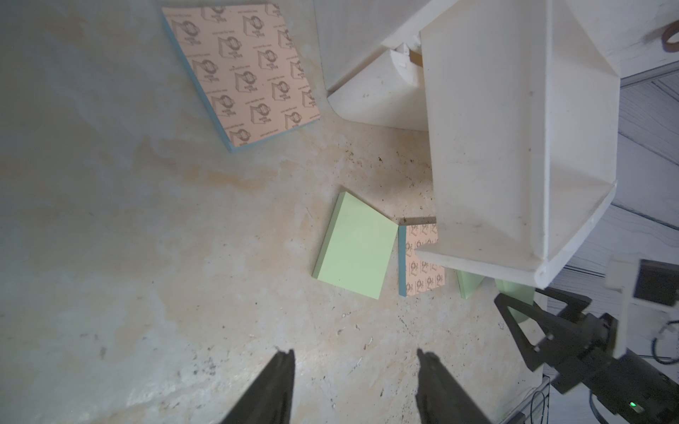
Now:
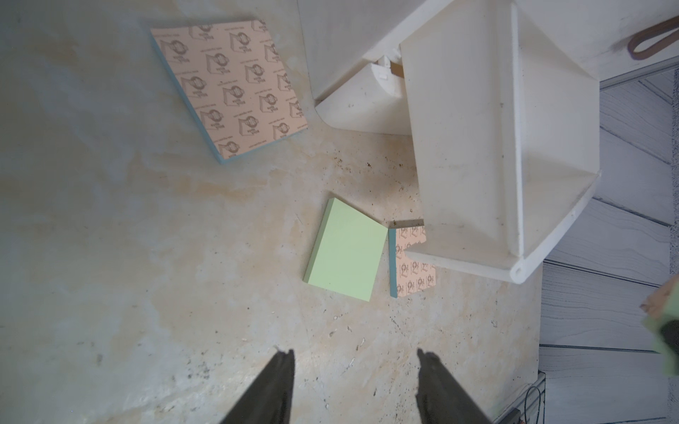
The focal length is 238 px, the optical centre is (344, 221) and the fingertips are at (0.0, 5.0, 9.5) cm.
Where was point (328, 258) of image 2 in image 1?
[338, 254]
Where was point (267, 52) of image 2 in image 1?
[280, 38]
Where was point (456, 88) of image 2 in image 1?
[482, 76]
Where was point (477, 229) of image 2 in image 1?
[496, 229]
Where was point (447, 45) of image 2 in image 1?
[474, 30]
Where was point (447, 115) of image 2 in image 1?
[470, 104]
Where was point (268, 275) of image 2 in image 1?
[277, 269]
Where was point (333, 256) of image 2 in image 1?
[343, 252]
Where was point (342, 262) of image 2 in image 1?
[352, 259]
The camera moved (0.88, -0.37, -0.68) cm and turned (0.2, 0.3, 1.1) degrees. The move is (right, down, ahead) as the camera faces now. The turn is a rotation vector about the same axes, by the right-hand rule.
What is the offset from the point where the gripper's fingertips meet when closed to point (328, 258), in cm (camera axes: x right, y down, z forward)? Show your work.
Match in image 1: (338, 254)
Lens distortion: small
With the camera's turn undone = (338, 254) rotated by (-0.2, -0.3, -1.1) degrees = (337, 255)
Shift in x = 337 - 328 = 9 px, too small to triangulate
Depth ≈ 21.8 cm
Right of the camera ≈ -1.5 cm
Down from the camera ≈ 3.2 cm
Offset = (right, down, depth) - fingertips = (-1.5, 3.2, 21.8) - (0.0, 5.0, 9.5) = (-1.5, -1.8, 12.3) cm
If I closed now, would that point be between the fingertips? no
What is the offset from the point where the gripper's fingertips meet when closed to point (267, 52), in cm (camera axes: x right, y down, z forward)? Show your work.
Match in image 1: (280, 38)
Lens distortion: small
With the camera's turn undone = (280, 38) rotated by (-0.2, -0.3, -1.1) degrees = (275, 40)
Shift in y = 40 - 52 = -12 px
Pixels from centre = 40 - 221 = -181 px
Depth = (focal length × move down - pixels from centre × move ahead) / shift = (238 × (-0.37) - (-181) × (-0.68)) / (-12) = (-88.06 - 123.08) / (-12) = -211.14 / (-12) = 17.6 cm
Right of the camera ≈ -5.8 cm
Down from the camera ≈ -11.8 cm
Offset = (right, down, depth) - fingertips = (-5.8, -11.8, 17.6) - (0.0, 5.0, 9.5) = (-5.8, -16.8, 8.1) cm
If I closed now, would that point be between the fingertips? no
